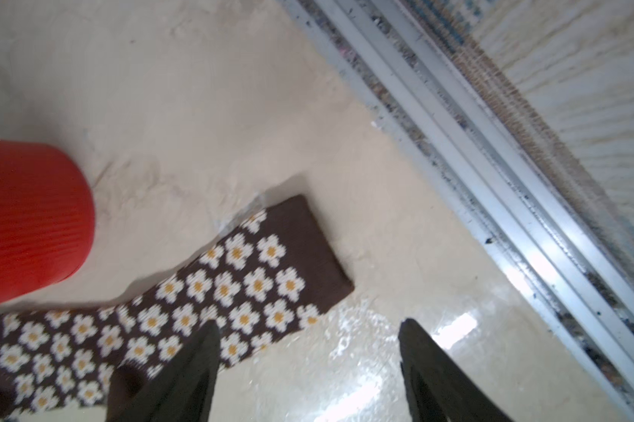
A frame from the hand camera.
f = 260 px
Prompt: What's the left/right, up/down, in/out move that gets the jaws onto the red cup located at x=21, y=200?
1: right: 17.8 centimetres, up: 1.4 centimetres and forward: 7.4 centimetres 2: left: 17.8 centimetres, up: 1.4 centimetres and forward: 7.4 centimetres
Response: 2

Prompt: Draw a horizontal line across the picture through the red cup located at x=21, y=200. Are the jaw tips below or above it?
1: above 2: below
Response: 2

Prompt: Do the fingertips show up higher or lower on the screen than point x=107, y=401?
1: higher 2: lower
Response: 1

